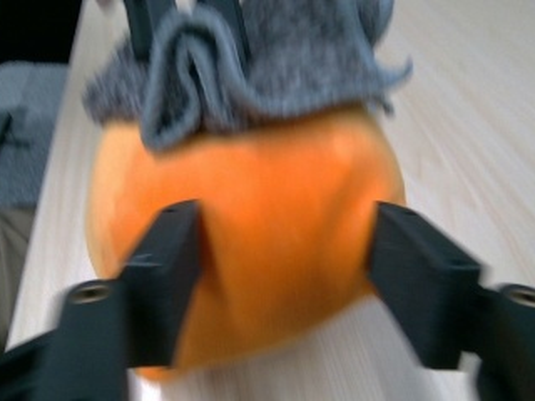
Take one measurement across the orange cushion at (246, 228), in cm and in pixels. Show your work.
Real size ≈ 6.0 cm
Edges: (240, 135), (255, 352)
Size in the image = sqrt((255 - 240)^2 + (352 - 135)^2) = 218 px
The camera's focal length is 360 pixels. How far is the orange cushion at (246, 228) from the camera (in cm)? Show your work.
Depth = focal length * real size / size in the image = 360 * 6.0 / 218 = 9.9 cm
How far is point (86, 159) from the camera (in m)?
0.243
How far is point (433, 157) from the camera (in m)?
0.247
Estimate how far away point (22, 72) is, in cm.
150.4
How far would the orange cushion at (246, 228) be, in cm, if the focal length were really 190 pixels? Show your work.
Depth = focal length * real size / size in the image = 190 * 6.0 / 218 = 5.2 cm
